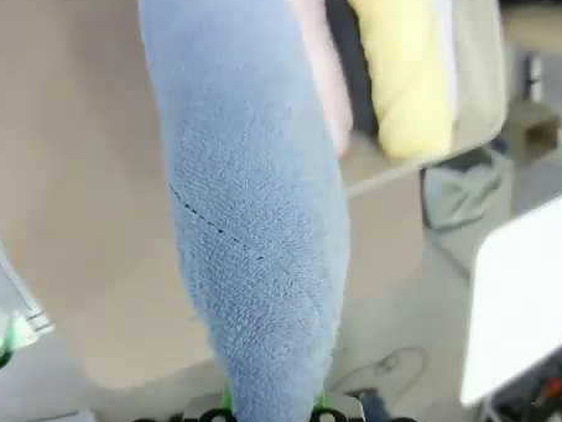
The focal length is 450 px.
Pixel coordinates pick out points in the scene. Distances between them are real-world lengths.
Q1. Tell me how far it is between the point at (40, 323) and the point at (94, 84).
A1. 20 in

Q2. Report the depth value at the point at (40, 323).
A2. 29 in

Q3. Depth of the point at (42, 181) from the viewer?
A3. 20 in

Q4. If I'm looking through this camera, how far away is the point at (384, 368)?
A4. 95 in

